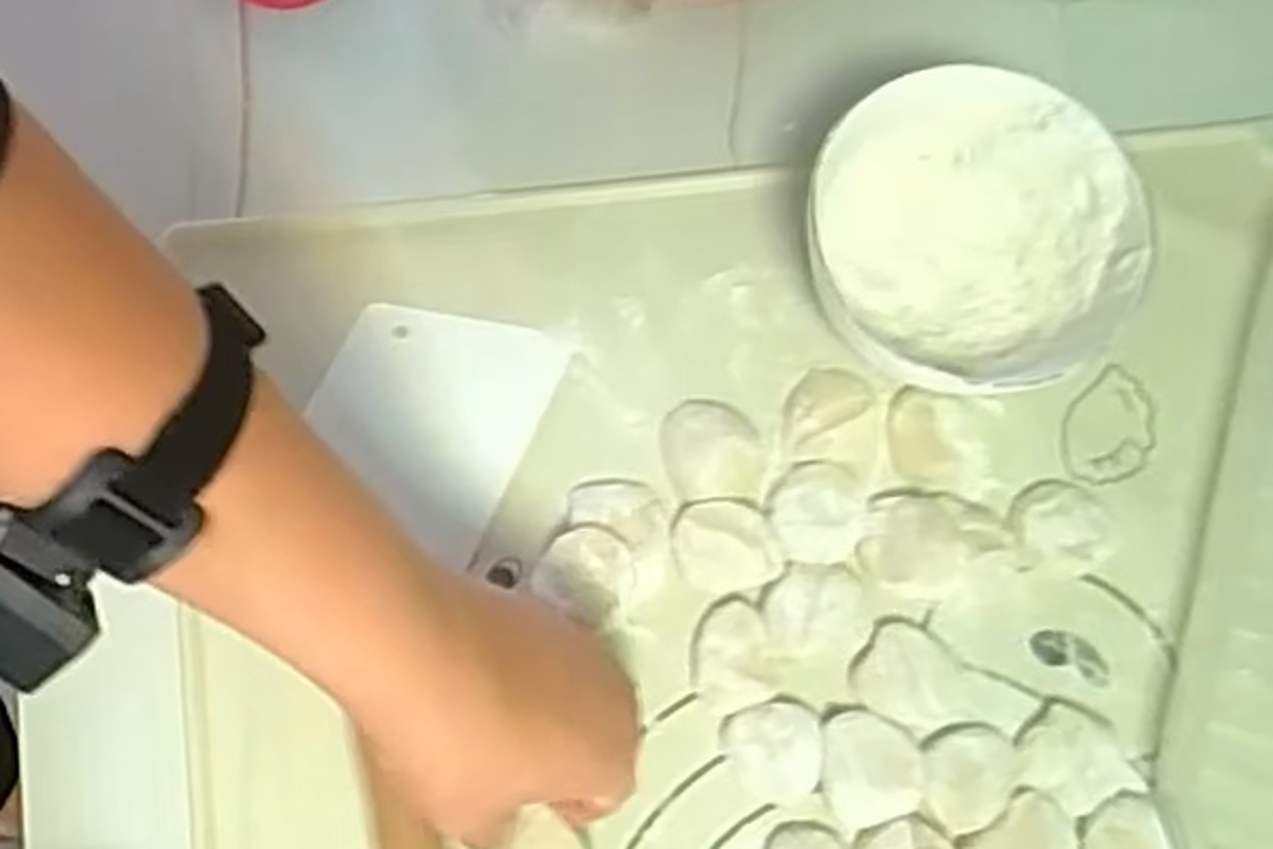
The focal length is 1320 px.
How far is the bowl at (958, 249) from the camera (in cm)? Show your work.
Edge pixels: (806, 234), (1153, 234)
Physical span ≈ 14.1 cm
Span in pixels = 1153 - 806 = 347 px
Distance from the camera = focal length · physical span / span in pixels = 1320 · 14.1 / 347 = 53.6 cm
